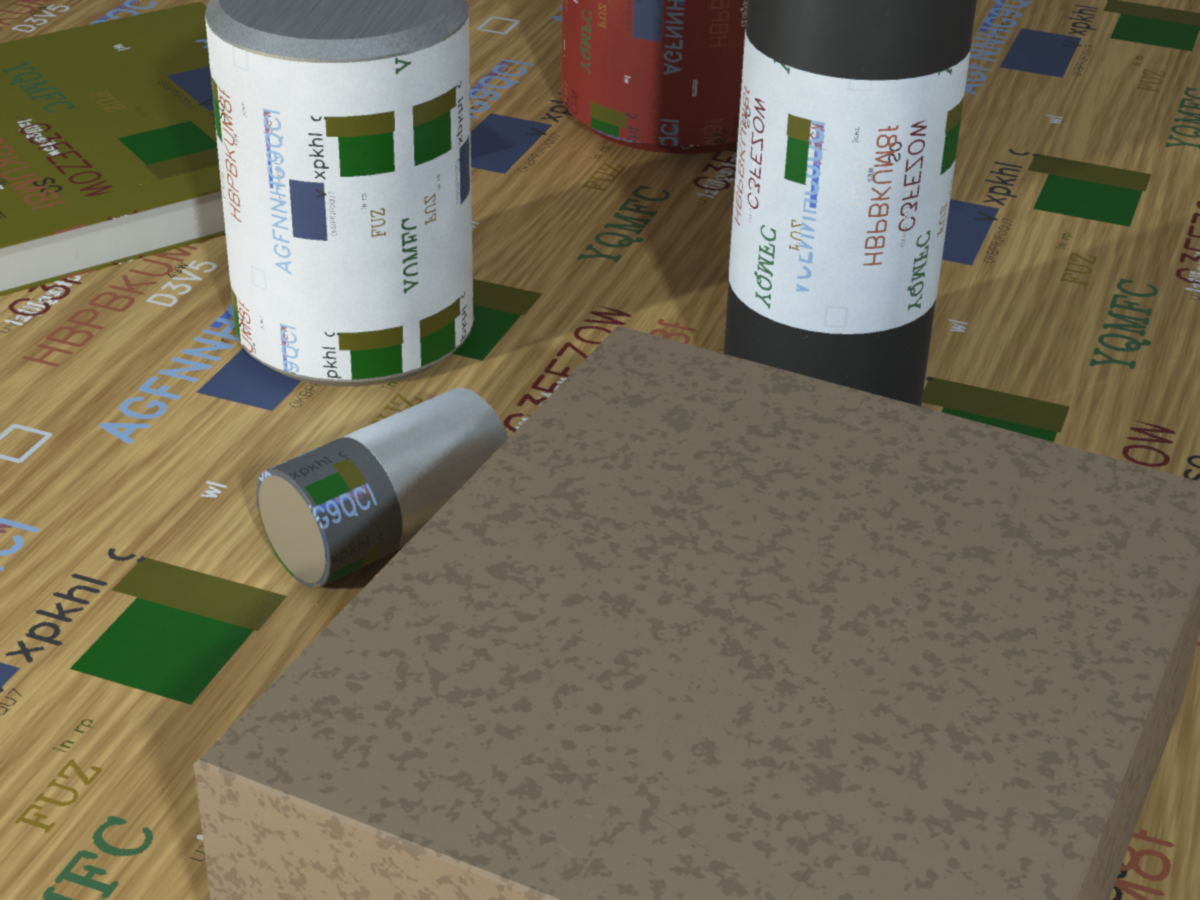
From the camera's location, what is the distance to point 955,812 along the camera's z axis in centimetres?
35.5

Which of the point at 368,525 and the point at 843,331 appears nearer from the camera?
the point at 368,525

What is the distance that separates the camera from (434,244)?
1.873 feet

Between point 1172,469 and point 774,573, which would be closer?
point 774,573

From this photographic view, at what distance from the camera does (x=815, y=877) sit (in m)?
0.341

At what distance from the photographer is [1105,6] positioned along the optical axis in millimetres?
859

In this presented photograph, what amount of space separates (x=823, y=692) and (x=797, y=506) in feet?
0.203

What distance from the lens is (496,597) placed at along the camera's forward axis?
1.325 ft

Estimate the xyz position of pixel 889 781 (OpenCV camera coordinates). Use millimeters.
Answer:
(53, 61, 362)

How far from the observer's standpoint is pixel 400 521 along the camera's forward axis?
0.503 metres

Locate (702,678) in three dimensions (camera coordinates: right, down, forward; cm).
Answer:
(2.0, 4.5, 38.4)

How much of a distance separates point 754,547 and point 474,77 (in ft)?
1.333

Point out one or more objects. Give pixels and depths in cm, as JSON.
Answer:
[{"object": "battery", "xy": [374, 485], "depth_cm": 49.8}]

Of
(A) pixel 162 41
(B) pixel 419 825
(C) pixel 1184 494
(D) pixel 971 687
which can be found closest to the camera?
(B) pixel 419 825

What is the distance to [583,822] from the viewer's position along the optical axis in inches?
13.82

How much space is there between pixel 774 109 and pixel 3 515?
0.767ft

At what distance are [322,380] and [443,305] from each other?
0.139ft

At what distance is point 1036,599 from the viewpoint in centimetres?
40.7
